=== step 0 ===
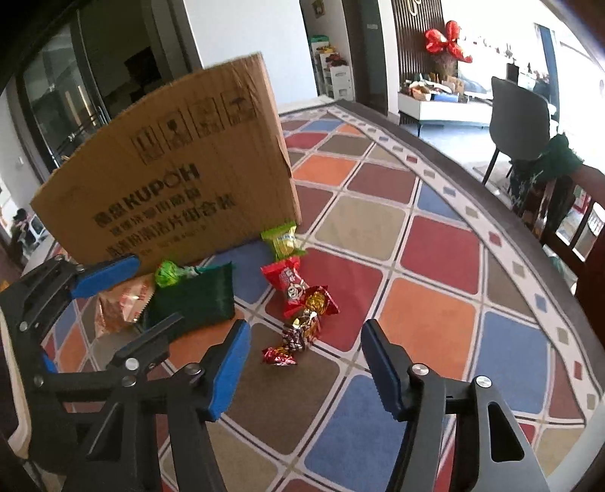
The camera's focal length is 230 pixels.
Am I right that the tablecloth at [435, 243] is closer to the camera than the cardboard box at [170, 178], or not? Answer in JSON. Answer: {"result": false}
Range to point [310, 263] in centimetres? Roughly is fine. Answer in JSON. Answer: {"result_cm": 18}
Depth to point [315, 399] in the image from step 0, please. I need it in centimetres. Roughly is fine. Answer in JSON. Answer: {"result_cm": 12}
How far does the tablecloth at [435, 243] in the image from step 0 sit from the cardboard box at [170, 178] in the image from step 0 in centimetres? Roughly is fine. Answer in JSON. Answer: {"result_cm": 21}
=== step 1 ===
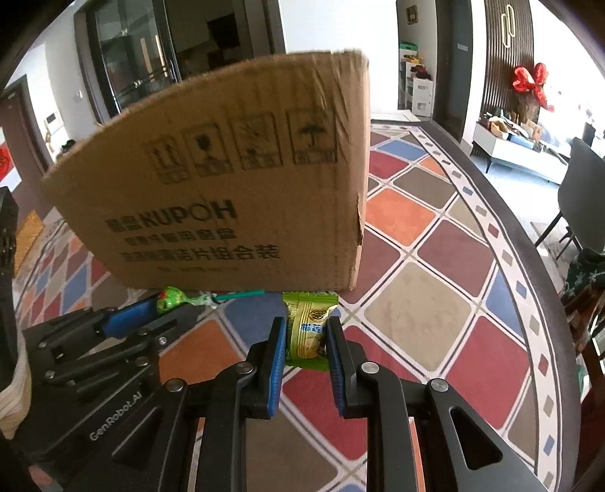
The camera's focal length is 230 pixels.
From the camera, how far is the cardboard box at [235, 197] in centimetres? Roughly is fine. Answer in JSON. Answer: {"result_cm": 10}
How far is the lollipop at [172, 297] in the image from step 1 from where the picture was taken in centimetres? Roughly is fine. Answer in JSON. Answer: {"result_cm": 13}
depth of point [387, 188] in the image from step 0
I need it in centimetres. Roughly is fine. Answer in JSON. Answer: {"result_cm": 23}
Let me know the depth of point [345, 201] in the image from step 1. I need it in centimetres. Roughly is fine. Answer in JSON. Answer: {"result_cm": 10}
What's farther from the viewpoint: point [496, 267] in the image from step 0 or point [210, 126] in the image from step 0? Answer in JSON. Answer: {"result": "point [496, 267] in the image from step 0"}
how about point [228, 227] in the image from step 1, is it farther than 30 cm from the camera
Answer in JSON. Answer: {"result": false}
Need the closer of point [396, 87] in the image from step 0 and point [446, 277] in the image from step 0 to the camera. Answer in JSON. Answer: {"result": "point [446, 277] in the image from step 0"}
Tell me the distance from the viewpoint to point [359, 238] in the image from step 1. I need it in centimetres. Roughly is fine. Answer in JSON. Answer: {"result_cm": 12}
